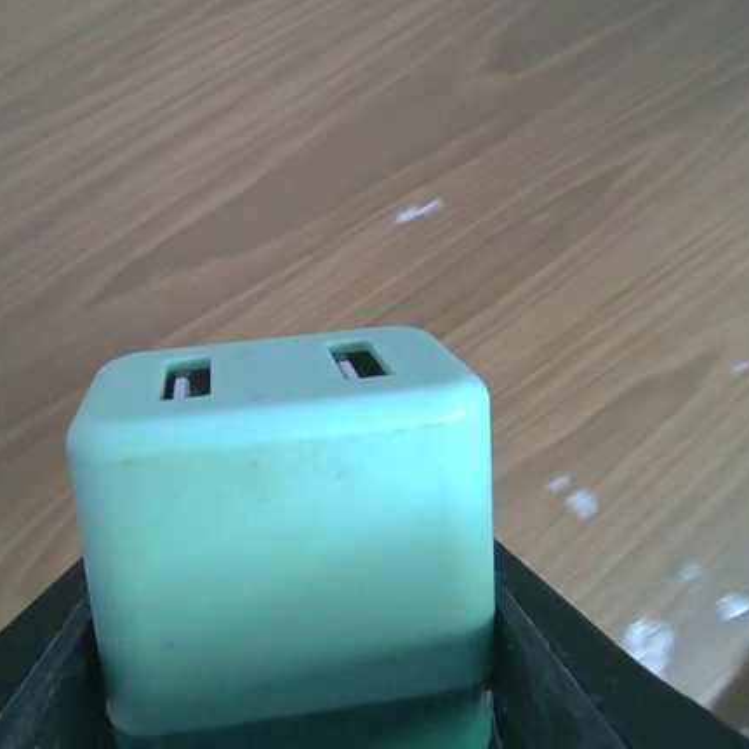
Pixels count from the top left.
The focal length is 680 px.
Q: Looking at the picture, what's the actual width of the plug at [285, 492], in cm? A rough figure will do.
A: Around 4 cm.
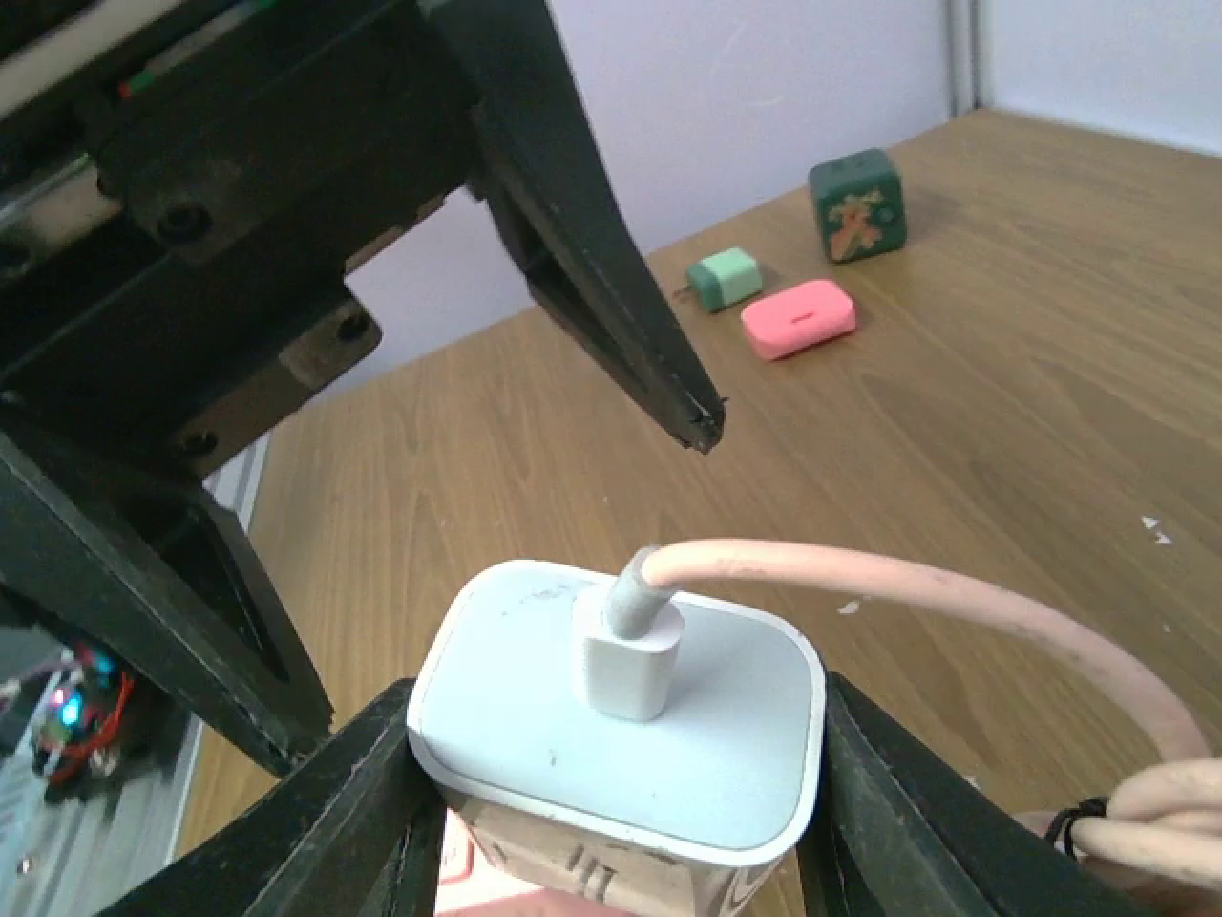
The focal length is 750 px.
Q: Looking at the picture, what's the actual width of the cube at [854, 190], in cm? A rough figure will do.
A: Around 6 cm.
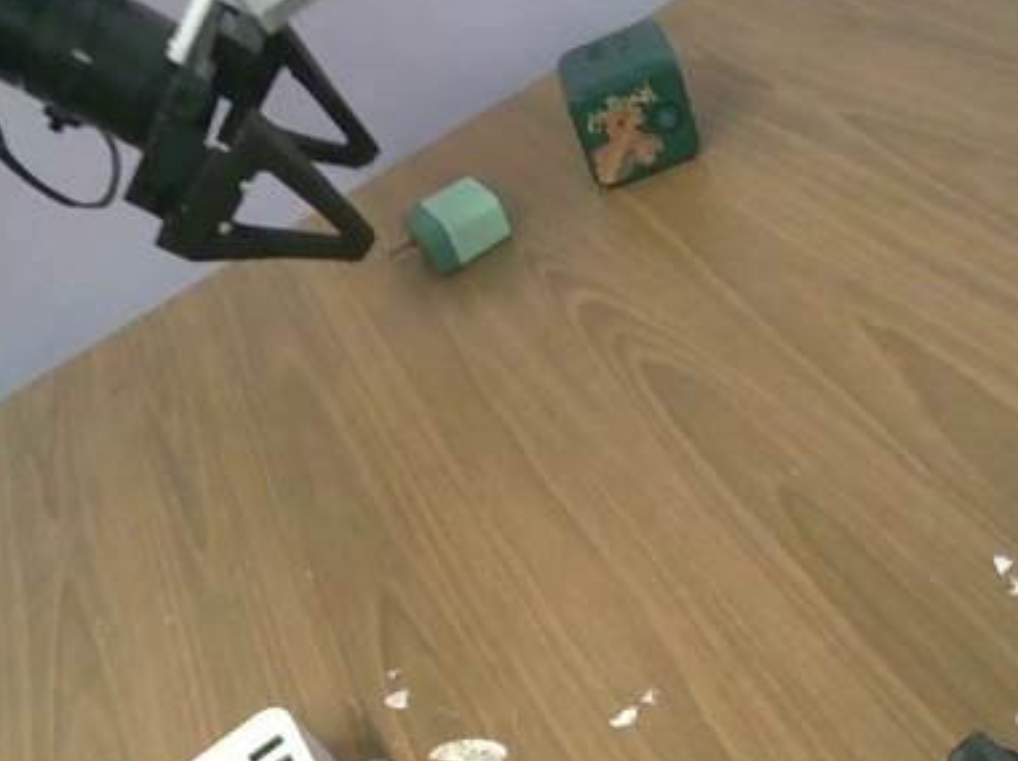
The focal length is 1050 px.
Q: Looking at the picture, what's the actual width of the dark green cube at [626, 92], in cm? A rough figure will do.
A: Around 6 cm.
